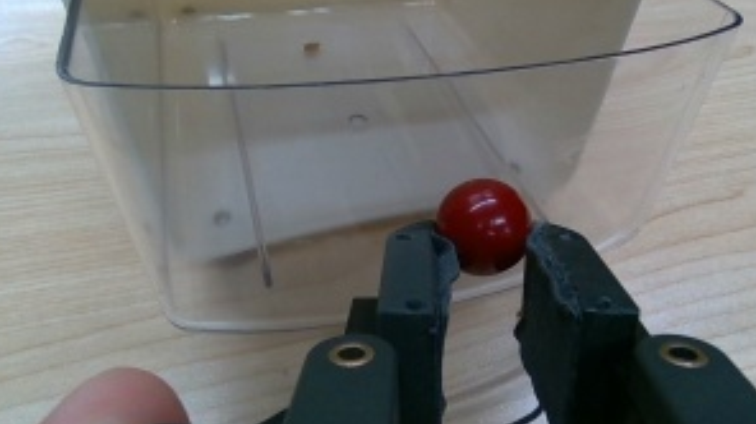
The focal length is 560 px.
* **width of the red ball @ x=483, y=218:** 1.6 centimeters
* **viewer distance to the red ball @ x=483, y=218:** 10.5 centimeters
